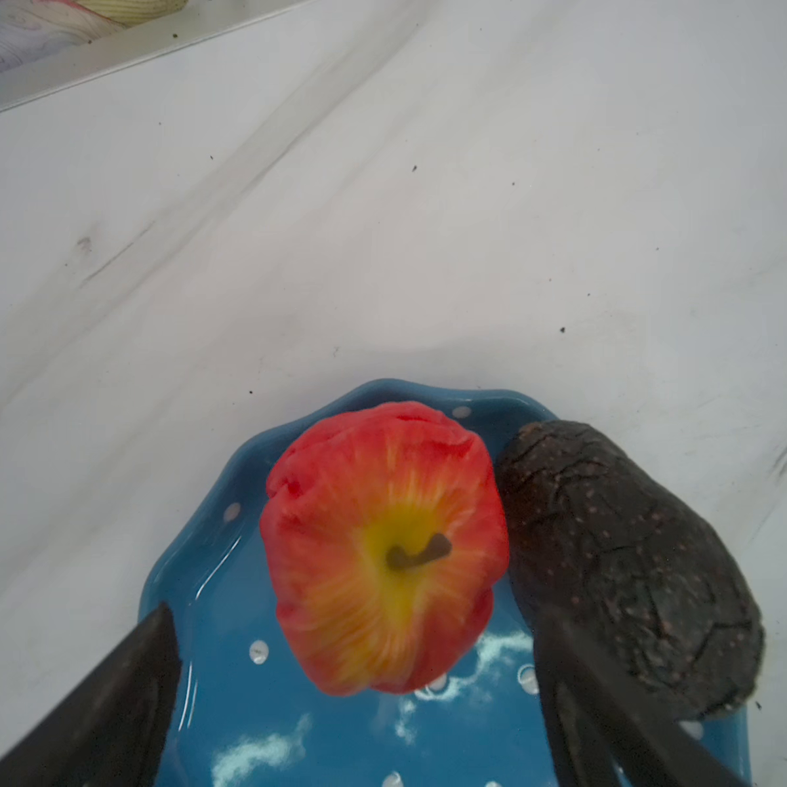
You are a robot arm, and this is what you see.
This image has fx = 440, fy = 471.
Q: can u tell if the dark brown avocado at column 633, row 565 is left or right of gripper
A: It's right for the dark brown avocado at column 633, row 565.
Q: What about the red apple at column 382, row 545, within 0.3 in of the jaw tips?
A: No.
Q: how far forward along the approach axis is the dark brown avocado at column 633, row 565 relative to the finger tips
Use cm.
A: Looks like 1.4 cm.
